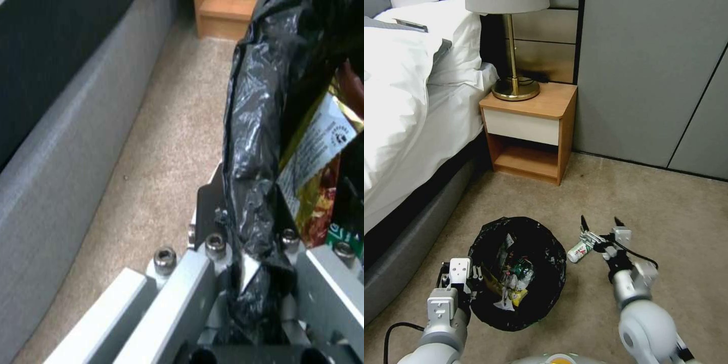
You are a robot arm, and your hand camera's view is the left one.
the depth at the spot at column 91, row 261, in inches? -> About 19.7 in
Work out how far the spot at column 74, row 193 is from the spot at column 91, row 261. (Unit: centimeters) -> About 11.1 cm
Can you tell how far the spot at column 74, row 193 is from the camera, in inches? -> About 18.3 in
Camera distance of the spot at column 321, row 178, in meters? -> About 0.194 m
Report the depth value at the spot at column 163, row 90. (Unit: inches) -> About 27.5 in
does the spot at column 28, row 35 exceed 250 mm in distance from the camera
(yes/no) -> Yes
